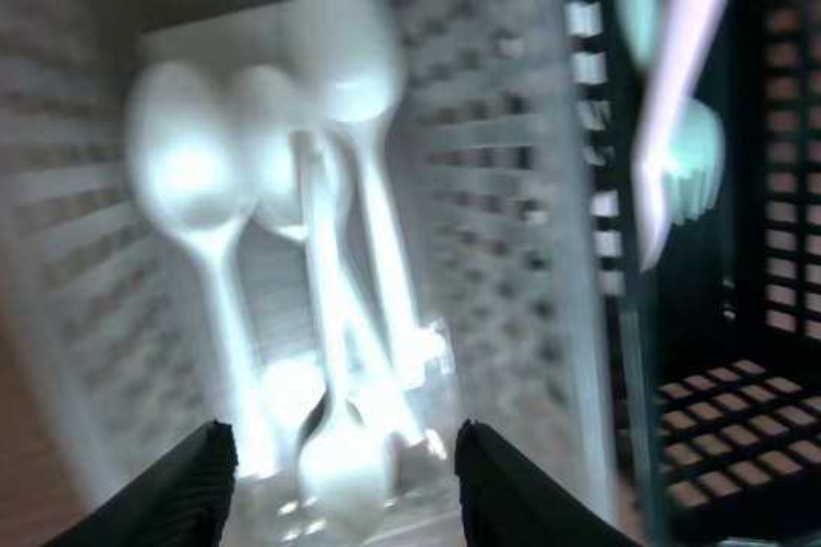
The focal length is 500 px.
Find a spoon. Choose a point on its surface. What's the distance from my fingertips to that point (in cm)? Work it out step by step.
Where the fingertips would meet: at (333, 449), depth ~ 9.5 cm
Spoon: at (195, 198), depth ~ 18.3 cm
Forward = object depth - fingertip depth = 18.3 - 9.5 = 8.8 cm
Right of the fingertips ~ -5.2 cm
Down from the fingertips ~ -6.2 cm
Distance = sqrt(forward**2 + right**2 + down**2) = sqrt(8.8**2 + (-5.2)**2 + (-6.2)**2) = 12.0 cm
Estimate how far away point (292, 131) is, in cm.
18.2
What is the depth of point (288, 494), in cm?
22.0
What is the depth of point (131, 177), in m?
0.179
